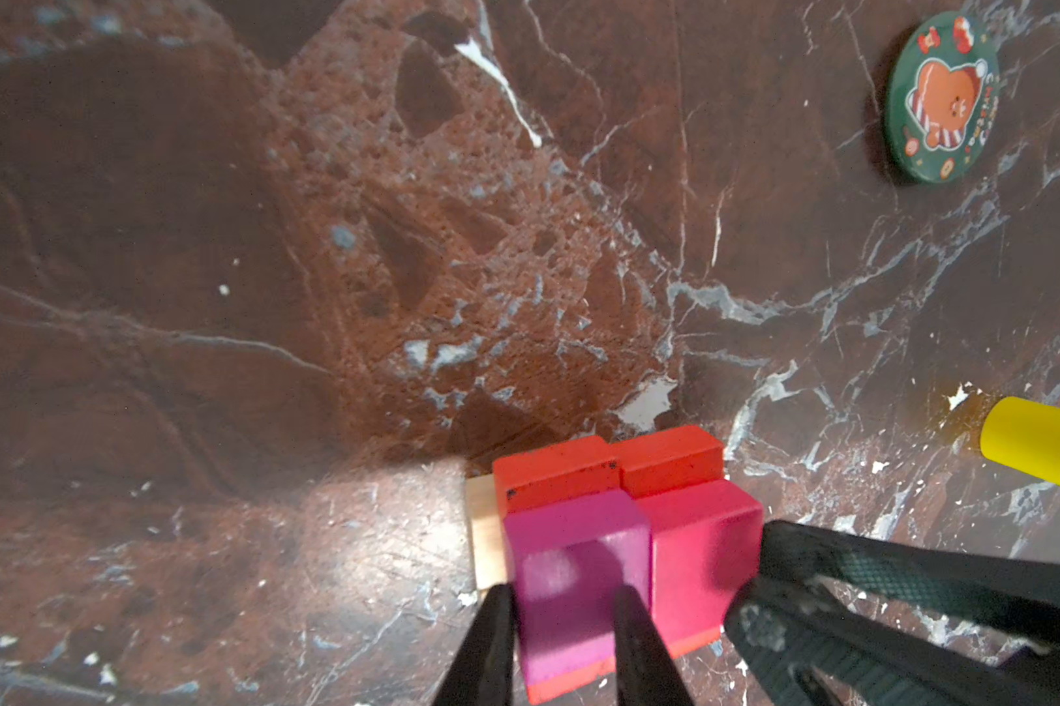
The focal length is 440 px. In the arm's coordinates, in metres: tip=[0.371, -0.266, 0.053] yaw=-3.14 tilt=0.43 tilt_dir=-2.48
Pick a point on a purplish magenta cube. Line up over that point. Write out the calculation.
Purplish magenta cube: pixel (577, 549)
Going straight down, the gripper lands at: (567, 617)
Error right in the picture ≈ 0.002 m
Error up in the picture ≈ 0.015 m
Picture right, in the arm's axes = (cos(yaw), sin(yaw)) = (cos(-3.14), sin(-3.14)) = (-1.000, -0.002)
Picture up, in the arm's axes = (-sin(yaw), cos(yaw)) = (0.002, -1.000)
Move = error right × picture right + error up × picture up = 0.002 × (-1.000, -0.002) + 0.015 × (0.002, -1.000) = (-0.002, -0.015) m
Target = tip + move = (0.371, -0.266) + (-0.002, -0.015) = (0.369, -0.281) m
Length of the move = √((-0.002)² + (-0.015)²) = 0.015 m
Lined up before the move (within 0.02 m)? 0.015 < 0.02, so yes
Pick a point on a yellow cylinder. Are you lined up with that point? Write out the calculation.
Yellow cylinder: pixel (1045, 440)
Going straight down, the gripper lands at: (567, 617)
Error right in the picture ≈ 0.223 m
Error up in the picture ≈ 0.002 m
Picture right, in the arm's axes = (cos(yaw), sin(yaw)) = (cos(-3.14), sin(-3.14)) = (-1.000, -0.002)
Picture up, in the arm's axes = (-sin(yaw), cos(yaw)) = (0.002, -1.000)
Move = error right × picture right + error up × picture up = 0.223 × (-1.000, -0.002) + 0.002 × (0.002, -1.000) = (-0.223, -0.002) m
Target = tip + move = (0.371, -0.266) + (-0.223, -0.002) = (0.148, -0.268) m
Length of the move = √((-0.223)² + (-0.002)²) = 0.223 m
Lined up (within 0.02 m)? 0.223 ≥ 0.02, so no
